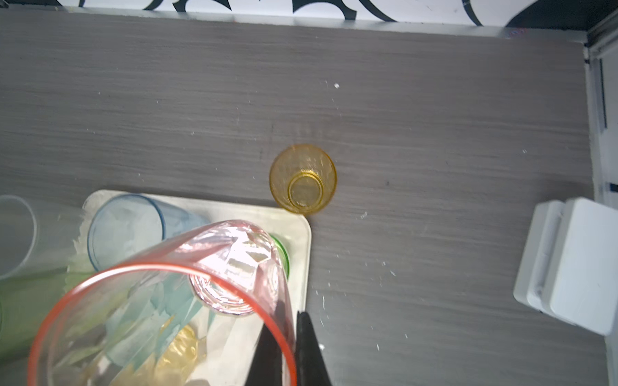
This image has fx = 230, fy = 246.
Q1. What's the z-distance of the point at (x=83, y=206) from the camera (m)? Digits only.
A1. 0.375

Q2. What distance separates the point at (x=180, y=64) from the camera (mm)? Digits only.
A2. 413

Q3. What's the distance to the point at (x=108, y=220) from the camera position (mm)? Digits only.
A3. 232

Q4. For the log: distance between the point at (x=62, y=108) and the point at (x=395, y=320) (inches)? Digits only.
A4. 26.2

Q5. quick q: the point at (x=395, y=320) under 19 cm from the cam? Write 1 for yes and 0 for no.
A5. 0

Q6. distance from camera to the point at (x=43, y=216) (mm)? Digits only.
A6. 243

